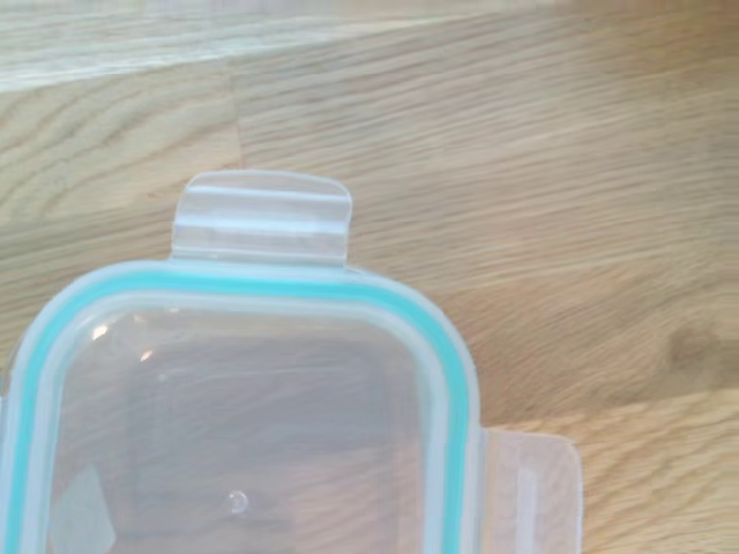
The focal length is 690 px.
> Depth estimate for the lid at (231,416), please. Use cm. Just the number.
25.1
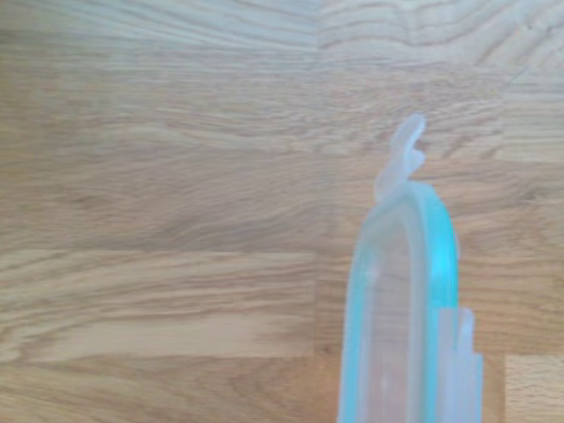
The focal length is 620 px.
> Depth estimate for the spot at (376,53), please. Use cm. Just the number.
31.9
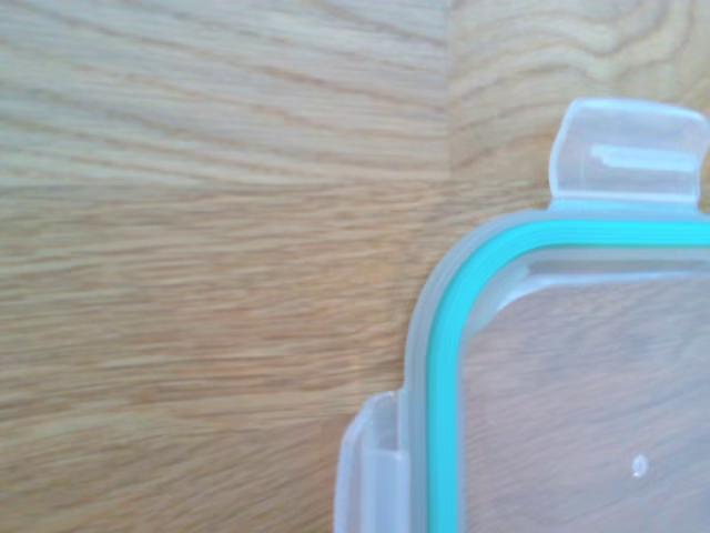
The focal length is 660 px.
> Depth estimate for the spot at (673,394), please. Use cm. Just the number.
18.7
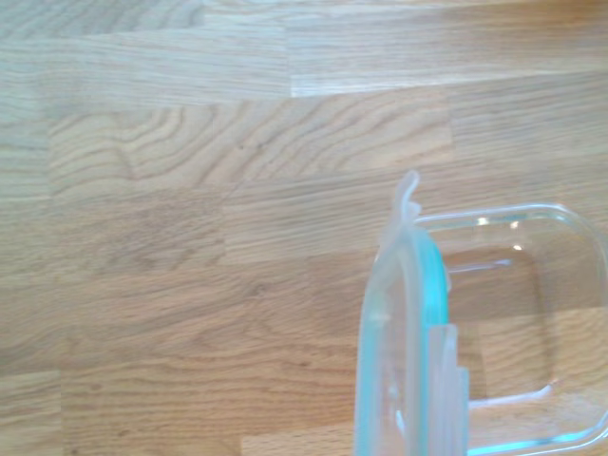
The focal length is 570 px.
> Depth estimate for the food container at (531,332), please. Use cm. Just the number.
35.4
